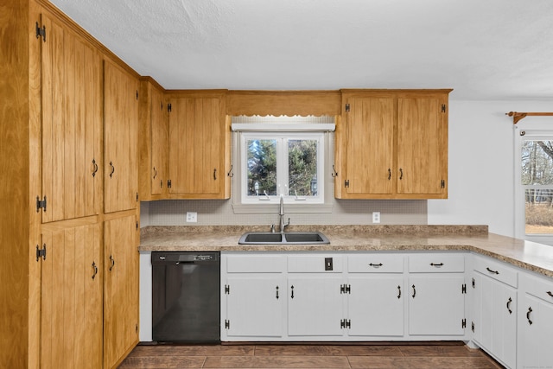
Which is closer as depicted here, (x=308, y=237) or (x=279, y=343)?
(x=279, y=343)

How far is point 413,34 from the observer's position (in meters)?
1.89

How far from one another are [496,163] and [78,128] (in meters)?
3.80

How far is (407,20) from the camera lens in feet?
5.68

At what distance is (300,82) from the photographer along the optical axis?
109 inches

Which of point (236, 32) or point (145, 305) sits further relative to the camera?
point (145, 305)

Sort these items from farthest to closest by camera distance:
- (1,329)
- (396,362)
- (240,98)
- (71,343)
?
(240,98)
(396,362)
(71,343)
(1,329)

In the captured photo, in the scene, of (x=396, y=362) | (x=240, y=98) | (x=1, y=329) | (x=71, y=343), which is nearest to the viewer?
(x=1, y=329)

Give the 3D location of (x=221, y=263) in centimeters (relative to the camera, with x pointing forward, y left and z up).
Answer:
(265, 46, -66)

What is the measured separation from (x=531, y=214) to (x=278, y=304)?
9.54 feet

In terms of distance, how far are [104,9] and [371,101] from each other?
7.33 feet

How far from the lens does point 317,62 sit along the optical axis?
2.33m

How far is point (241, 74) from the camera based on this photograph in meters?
2.59

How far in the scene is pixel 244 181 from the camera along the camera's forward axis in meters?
3.36

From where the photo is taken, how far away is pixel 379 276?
105 inches

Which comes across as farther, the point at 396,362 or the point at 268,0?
the point at 396,362

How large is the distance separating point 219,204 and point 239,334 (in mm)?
1269

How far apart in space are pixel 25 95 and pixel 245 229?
2.19 m

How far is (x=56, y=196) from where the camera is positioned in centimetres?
163

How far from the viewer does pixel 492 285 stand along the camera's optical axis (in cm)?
238

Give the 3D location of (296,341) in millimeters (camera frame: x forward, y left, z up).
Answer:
(2699, -173, -1342)

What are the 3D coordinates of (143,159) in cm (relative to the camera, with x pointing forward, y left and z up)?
(270, 113, 21)

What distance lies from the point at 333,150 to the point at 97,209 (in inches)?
87.3
